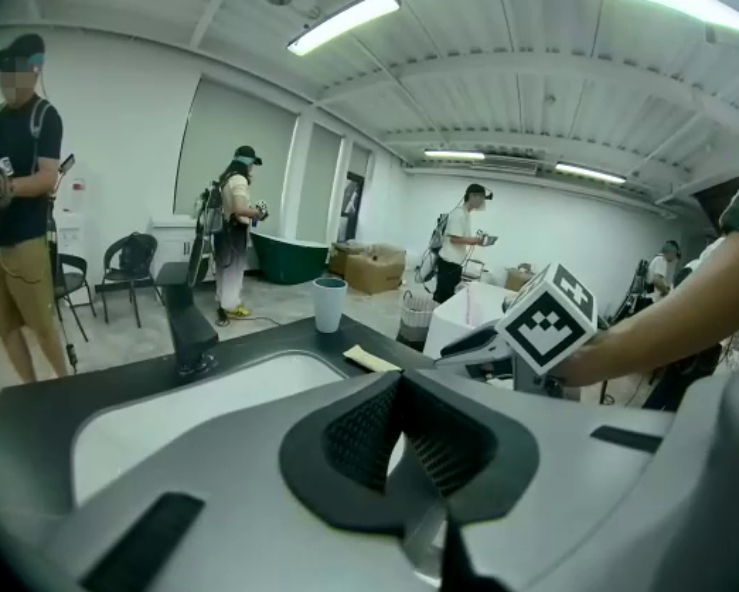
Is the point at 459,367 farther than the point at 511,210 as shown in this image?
No

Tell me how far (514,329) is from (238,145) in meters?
3.525

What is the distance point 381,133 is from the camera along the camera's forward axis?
361.8cm

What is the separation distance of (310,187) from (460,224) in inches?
107.85

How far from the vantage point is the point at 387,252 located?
3345mm

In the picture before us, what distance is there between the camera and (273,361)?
424 millimetres

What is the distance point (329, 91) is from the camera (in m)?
2.305

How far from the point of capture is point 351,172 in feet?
13.164

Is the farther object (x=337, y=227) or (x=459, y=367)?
(x=337, y=227)

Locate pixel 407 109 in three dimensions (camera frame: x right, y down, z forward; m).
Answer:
(0.526, -2.948, 2.593)

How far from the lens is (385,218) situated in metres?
4.916

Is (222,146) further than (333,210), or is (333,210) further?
(333,210)

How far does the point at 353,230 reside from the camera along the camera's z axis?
474.0cm

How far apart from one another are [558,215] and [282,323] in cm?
518.6

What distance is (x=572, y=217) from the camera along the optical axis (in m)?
3.005

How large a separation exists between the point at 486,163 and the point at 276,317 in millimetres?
4587

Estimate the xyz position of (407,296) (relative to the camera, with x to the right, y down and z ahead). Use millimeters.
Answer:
(351, 10, 1980)
